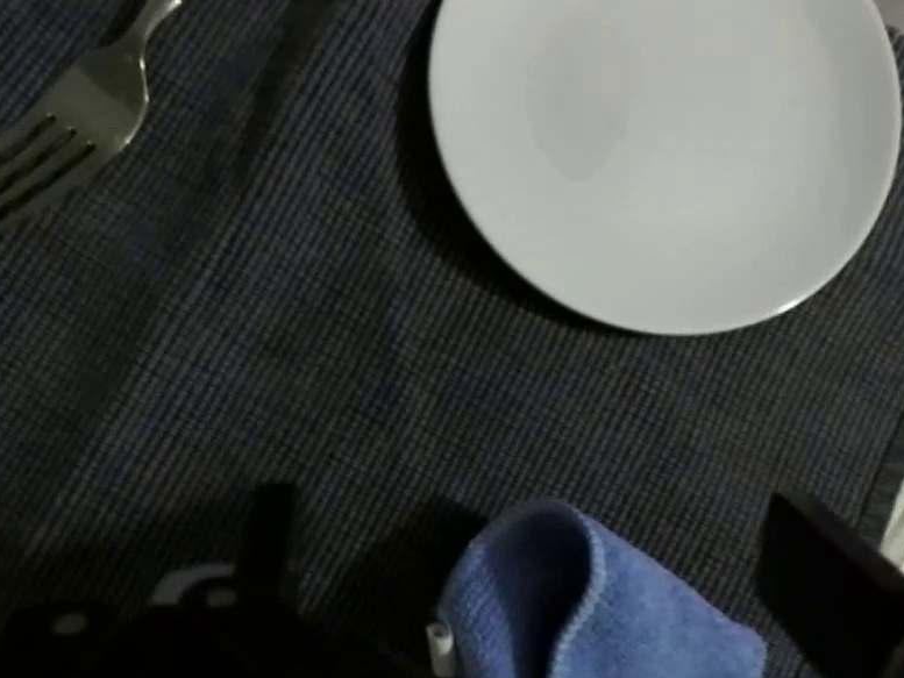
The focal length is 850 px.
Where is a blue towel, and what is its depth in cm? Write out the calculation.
Position in the image: (582, 626)
Edge pixels: (440, 604), (705, 602)
Span in pixels = √((705 - 440)² + (604 - 602)²) = 265 px
True span ≈ 6.9 cm
Depth = focal length × true span / span in pixels = 850 × 6.9 / 265 = 22.1 cm
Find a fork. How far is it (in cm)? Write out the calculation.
Position in the image: (49, 152)
Edge pixels: (41, 98), (101, 168)
Span in pixels = √((101 - 41)² + (168 - 98)²) = 92 px
True span ≈ 2.5 cm
Depth = focal length × true span / span in pixels = 850 × 2.5 / 92 = 23.1 cm
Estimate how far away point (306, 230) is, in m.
0.241
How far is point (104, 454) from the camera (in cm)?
22.9
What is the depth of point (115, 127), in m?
0.237
